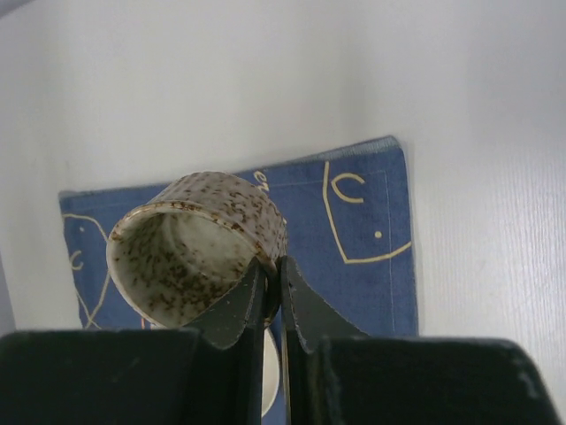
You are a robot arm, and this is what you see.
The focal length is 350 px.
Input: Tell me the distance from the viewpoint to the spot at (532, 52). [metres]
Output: 0.277m.
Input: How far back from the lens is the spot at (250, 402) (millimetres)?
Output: 63mm.
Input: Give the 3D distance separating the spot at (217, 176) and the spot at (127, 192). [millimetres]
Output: 393mm.
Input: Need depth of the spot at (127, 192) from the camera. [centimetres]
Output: 48.5cm.
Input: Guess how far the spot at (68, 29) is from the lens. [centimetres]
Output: 49.6cm.
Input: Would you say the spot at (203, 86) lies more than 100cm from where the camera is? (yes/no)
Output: No.
